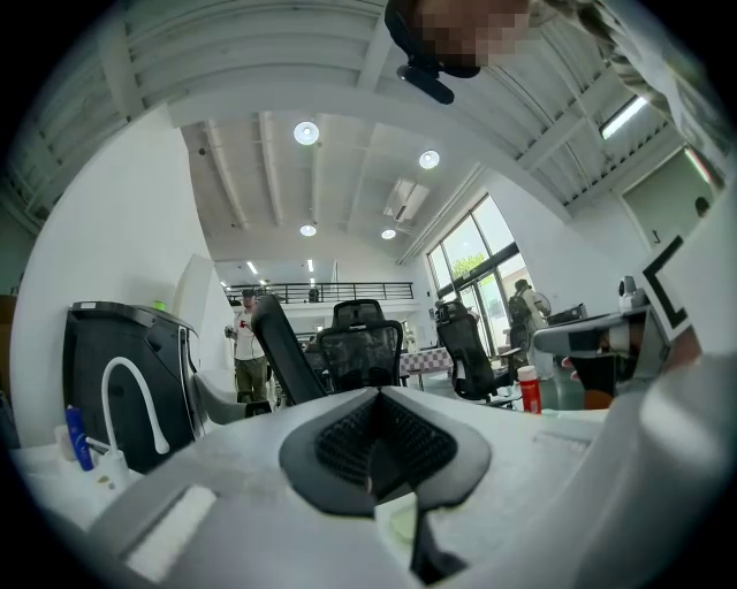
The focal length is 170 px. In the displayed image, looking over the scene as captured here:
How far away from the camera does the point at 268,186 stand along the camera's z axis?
424.5cm

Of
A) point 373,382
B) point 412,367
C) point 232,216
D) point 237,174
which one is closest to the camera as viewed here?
point 373,382

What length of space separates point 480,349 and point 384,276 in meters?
5.816

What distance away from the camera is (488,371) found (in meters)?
1.098

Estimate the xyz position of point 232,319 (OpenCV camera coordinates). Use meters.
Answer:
(-3.177, 0.432, 3.257)

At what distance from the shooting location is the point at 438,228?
17.005 ft

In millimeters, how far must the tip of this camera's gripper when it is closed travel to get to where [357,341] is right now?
860

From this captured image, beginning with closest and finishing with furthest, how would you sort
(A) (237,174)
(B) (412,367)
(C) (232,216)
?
(B) (412,367)
(A) (237,174)
(C) (232,216)

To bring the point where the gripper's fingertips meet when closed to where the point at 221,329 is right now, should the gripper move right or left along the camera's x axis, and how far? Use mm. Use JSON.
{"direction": "left", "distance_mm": 2854}

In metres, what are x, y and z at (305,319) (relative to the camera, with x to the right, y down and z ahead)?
(-2.251, 0.640, 5.519)

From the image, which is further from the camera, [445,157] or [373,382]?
[445,157]

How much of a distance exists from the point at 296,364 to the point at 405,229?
6278 millimetres

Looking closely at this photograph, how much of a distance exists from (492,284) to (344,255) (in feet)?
16.348

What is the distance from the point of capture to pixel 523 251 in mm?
2836

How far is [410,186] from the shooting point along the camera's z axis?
13.841 ft

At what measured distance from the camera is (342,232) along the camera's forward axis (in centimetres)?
647.5

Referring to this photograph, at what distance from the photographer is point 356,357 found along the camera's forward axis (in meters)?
0.953

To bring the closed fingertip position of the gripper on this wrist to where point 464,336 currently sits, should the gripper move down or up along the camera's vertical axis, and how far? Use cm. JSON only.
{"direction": "down", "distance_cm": 22.9}

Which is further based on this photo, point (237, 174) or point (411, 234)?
point (411, 234)

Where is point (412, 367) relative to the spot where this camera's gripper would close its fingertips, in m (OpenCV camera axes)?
(0.519, 0.858, 2.111)

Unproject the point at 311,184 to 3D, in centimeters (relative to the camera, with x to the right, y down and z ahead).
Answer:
(-191.7, -357.6, 461.4)

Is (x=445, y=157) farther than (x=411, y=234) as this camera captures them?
No

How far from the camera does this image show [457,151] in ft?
3.705

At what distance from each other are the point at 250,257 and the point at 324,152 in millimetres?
4142

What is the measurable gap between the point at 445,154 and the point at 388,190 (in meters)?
1.968

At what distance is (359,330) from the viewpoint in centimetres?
93.8

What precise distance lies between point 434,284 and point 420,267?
871 mm
